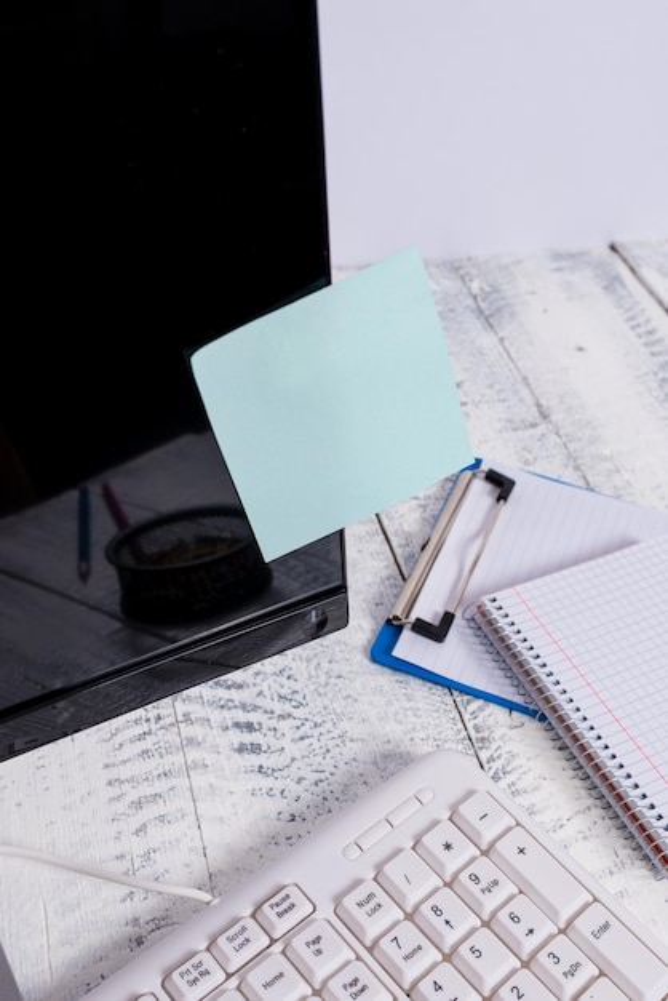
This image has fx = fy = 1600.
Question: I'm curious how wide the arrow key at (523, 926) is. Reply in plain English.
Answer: The true width of the arrow key at (523, 926) is 1.6 cm.

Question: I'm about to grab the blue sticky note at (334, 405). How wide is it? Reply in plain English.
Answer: The estimated width of the blue sticky note at (334, 405) is 7.5 cm.

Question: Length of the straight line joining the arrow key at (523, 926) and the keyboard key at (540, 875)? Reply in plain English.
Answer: A string stretched from the arrow key at (523, 926) to the keyboard key at (540, 875) would measure 1.8 cm.

